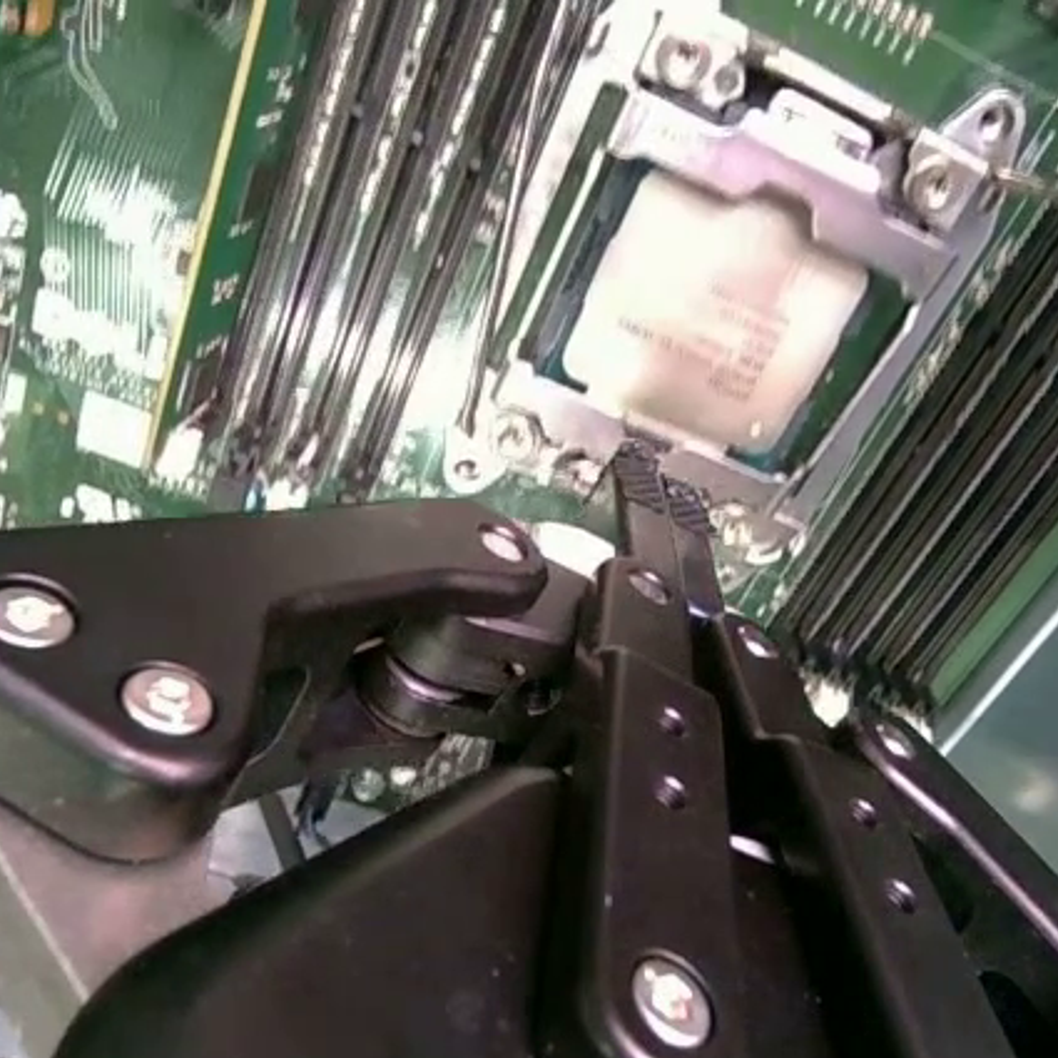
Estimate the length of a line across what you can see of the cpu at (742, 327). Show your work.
Physical size ≈ 4.4 cm
Opposite edges: (601, 257), (823, 368)
Size in the image = √((823 - 601)² + (368 - 257)²) = 248 px
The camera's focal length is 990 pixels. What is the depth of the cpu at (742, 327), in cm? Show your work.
Distance from the camera = focal length · physical size / size in the image = 990 · 4.4 / 248 = 17.6 cm
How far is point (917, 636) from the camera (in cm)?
20.9
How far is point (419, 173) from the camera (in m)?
0.16
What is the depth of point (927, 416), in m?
0.18
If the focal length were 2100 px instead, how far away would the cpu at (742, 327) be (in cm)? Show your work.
Distance from the camera = focal length · physical size / size in the image = 2100 · 4.4 / 248 = 37.3 cm
